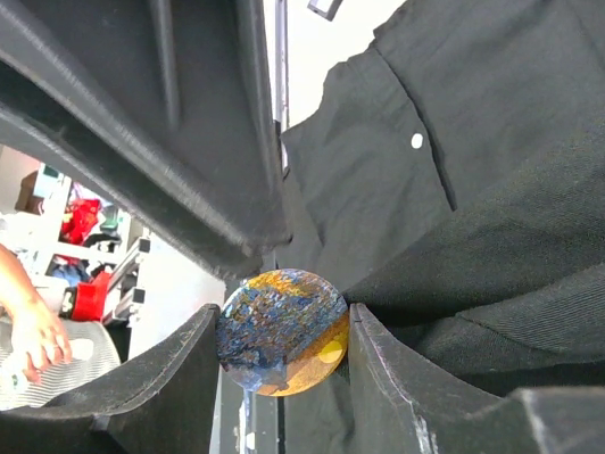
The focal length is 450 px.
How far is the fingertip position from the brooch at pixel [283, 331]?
approx. 12 millimetres
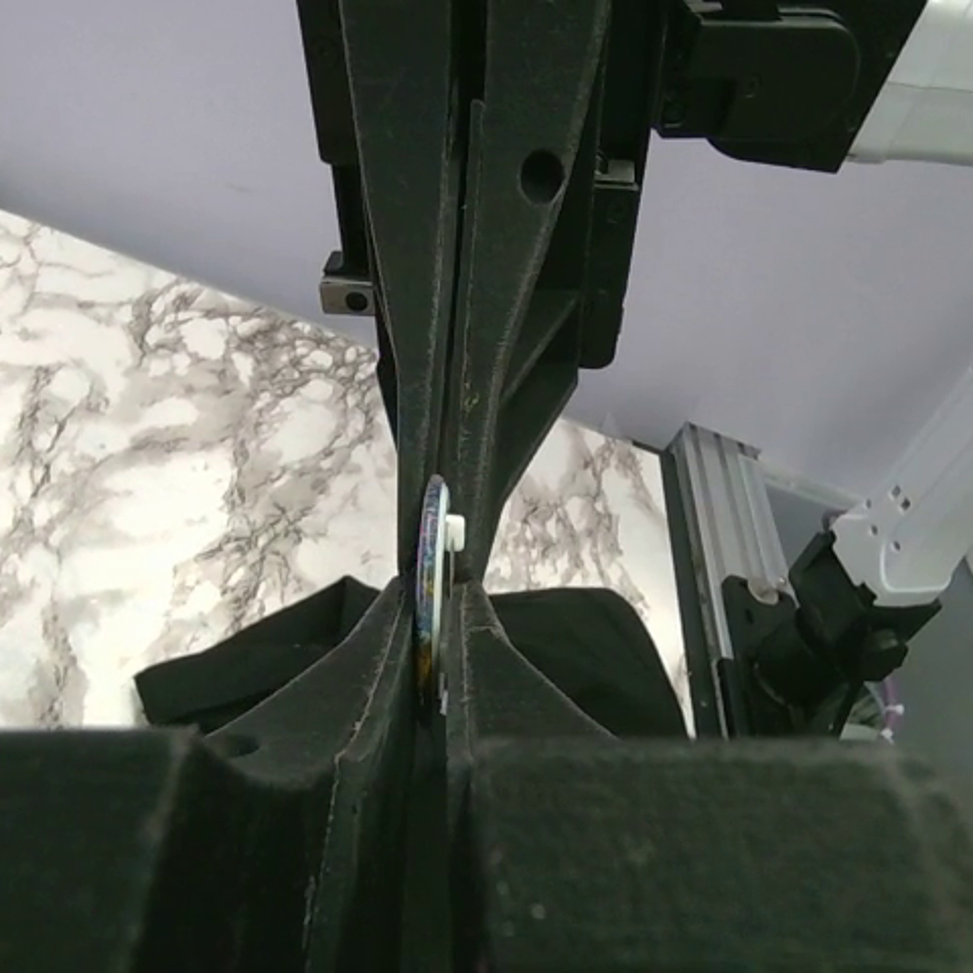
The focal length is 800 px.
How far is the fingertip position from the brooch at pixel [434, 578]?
approx. 15 millimetres
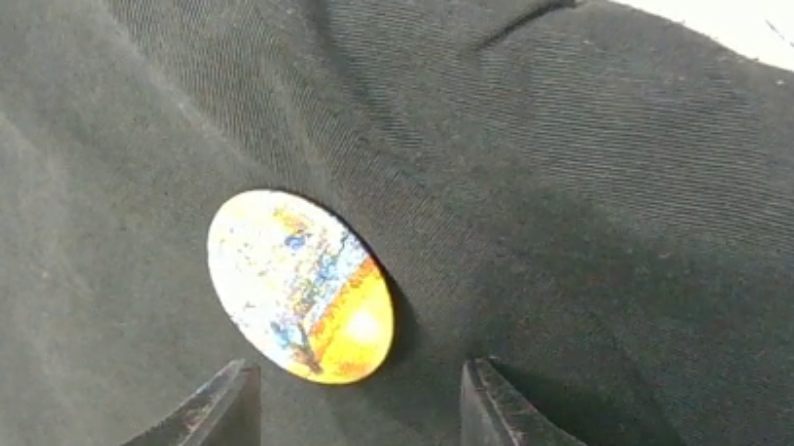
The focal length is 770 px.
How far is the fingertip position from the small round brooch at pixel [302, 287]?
approx. 23 millimetres
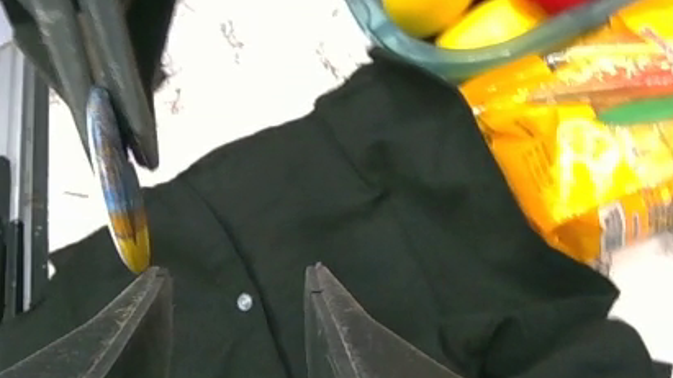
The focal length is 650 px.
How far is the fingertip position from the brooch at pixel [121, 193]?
approx. 35 millimetres
